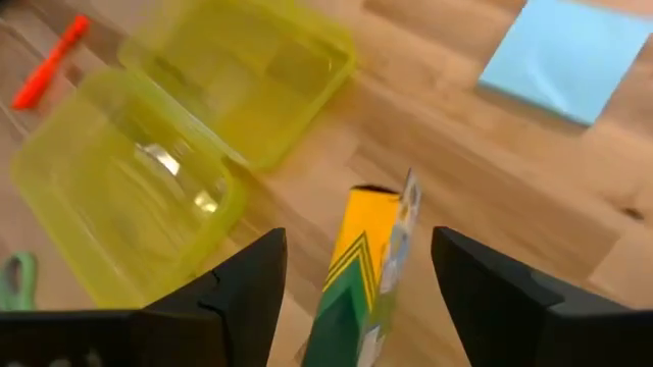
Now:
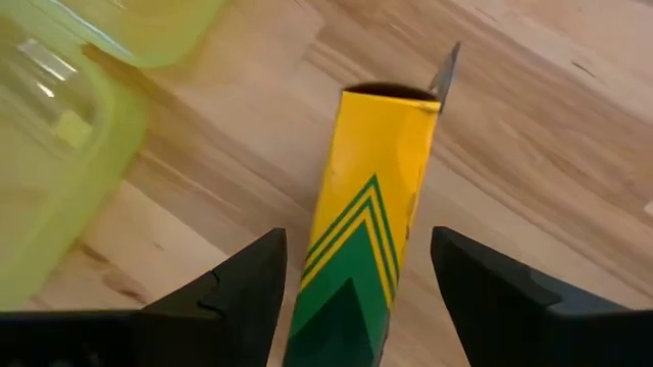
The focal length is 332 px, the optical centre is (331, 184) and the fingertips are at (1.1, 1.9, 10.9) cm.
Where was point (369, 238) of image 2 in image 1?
[360, 265]
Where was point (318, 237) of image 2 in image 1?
[332, 265]
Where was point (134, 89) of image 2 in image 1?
[244, 182]
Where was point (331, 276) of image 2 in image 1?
[337, 285]
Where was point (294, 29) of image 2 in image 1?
[341, 148]
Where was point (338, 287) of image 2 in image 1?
[341, 292]
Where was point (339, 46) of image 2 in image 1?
[368, 158]
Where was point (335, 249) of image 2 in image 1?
[340, 271]
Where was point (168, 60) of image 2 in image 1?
[266, 164]
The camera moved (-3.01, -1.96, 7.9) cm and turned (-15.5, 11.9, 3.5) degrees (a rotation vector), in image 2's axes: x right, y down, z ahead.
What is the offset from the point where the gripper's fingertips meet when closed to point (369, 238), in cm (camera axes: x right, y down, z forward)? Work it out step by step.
In image 1: (360, 265)
Lens distortion: small
With the camera's turn undone = (360, 265) rotated by (15.5, -11.9, -3.5) degrees = (293, 174)
Parallax in x = 293 - 369 = -76 px
Pixels from centre = 293 - 331 = -38 px
Depth = (focal length * move right - pixels from centre * move ahead) / parallax = (332 * (-3.01) - (-38) * 7.9) / (-76) = (-999.32 - (-300.2)) / (-76) = -699.12 / (-76) = 9.2 cm
Right of the camera = (x - centre x) * depth / focal length = (369 - 331) * 9.2 / 332 = 1.1 cm
Down from the camera = (y - centre y) * depth / focal length = (238 - 184) * 9.2 / 332 = 1.5 cm
From the fingertips = (right, down, depth) - fingertips = (1.1, 1.5, 9.2) - (1.1, 1.9, 10.9) = (0.0, -0.4, -1.7) cm
Would the fingertips close on that exact spot? yes
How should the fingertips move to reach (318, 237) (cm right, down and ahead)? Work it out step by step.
In image 1: (332, 265)
Lens distortion: small
With the camera's turn undone = (332, 265) rotated by (15.5, -11.9, -3.5) degrees = (265, 176)
Parallax in y = 176 - 237 = -61 px
Pixels from centre = 176 - 184 = -8 px
Depth = (focal length * move down - pixels from centre * move ahead) / parallax = (332 * (-1.96) - (-8) * 7.9) / (-61) = (-650.72 - (-63.2)) / (-61) = -587.52 / (-61) = 9.6 cm
Right of the camera = (x - centre x) * depth / focal length = (318 - 331) * 9.6 / 332 = -0.4 cm
Down from the camera = (y - centre y) * depth / focal length = (237 - 184) * 9.6 / 332 = 1.5 cm
From the fingertips = (right, down, depth) - fingertips = (-0.4, 1.5, 9.6) - (1.1, 1.9, 10.9) = (-1.5, -0.4, -1.3) cm
Would the fingertips close on that exact spot? yes
